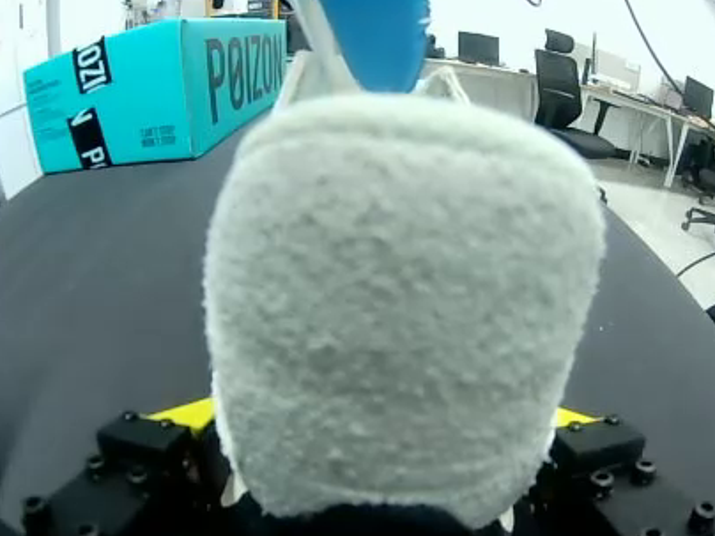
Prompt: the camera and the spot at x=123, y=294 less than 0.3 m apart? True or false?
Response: True.

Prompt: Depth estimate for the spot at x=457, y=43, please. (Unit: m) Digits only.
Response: 2.55

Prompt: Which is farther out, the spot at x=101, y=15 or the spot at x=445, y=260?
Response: spot at x=101, y=15

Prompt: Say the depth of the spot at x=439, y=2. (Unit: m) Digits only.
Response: 2.38

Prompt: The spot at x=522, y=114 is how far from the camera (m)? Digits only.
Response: 2.99

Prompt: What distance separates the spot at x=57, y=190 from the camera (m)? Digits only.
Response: 0.33

